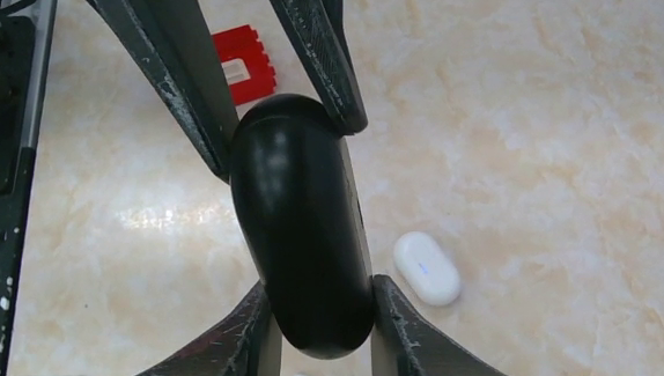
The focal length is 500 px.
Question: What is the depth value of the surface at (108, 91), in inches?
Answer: I'd say 19.5 inches.

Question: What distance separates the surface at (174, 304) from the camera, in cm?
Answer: Somewhere near 40.5 centimetres.

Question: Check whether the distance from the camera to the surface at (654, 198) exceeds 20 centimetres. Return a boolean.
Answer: True

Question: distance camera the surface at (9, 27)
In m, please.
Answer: Maybe 0.516 metres.

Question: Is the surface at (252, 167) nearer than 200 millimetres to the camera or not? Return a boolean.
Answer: True

